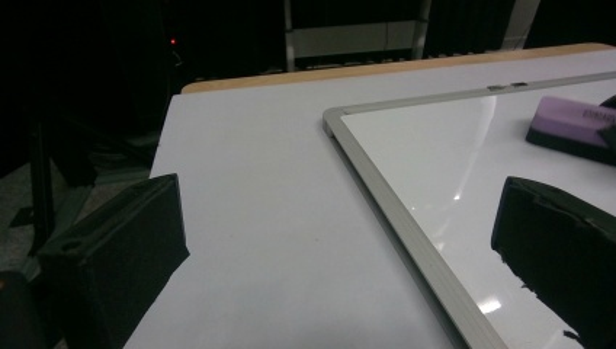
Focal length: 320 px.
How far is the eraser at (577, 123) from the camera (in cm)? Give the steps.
Real size ≈ 4.6 cm
Edges: (570, 153), (583, 102)
Size in the image = √((583 − 570)² + (153 − 102)²) = 53 px
Distance from the camera = focal length × real size ÷ size in the image = 320 × 4.6 ÷ 53 = 27.8 cm
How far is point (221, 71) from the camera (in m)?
1.839
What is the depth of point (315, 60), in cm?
177.8
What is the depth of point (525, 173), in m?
0.246
